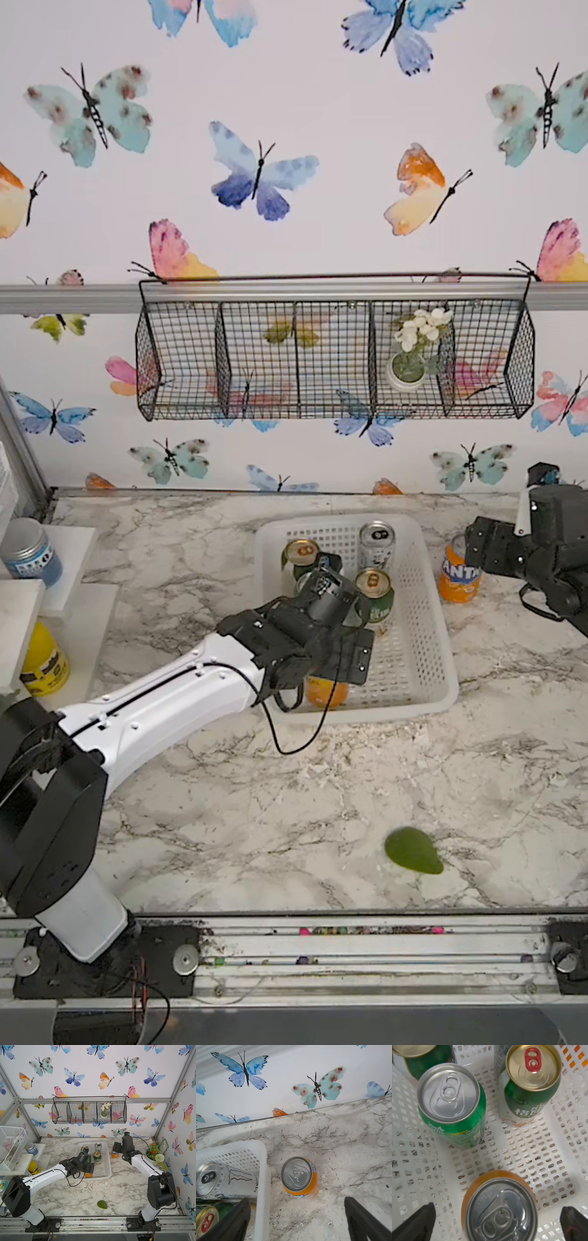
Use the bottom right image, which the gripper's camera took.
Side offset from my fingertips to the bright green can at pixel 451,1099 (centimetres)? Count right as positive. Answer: -3.9
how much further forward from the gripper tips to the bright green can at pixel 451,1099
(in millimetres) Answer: 54
